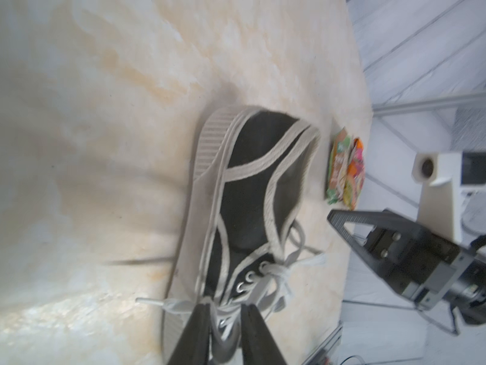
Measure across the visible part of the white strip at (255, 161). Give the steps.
Real span ≈ 6.5 cm
Opposite edges: (227, 181), (308, 126)
Span in the image = √((308 - 227)² + (181 - 126)²) = 98 px
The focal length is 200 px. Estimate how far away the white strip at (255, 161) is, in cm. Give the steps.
Depth = focal length × real span / span in the image = 200 × 6.5 / 98 = 13.3 cm
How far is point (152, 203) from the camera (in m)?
0.15
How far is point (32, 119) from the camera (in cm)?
9.8
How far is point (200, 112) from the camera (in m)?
0.17
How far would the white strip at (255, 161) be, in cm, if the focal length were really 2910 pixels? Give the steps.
Depth = focal length × real span / span in the image = 2910 × 6.5 / 98 = 193.0 cm
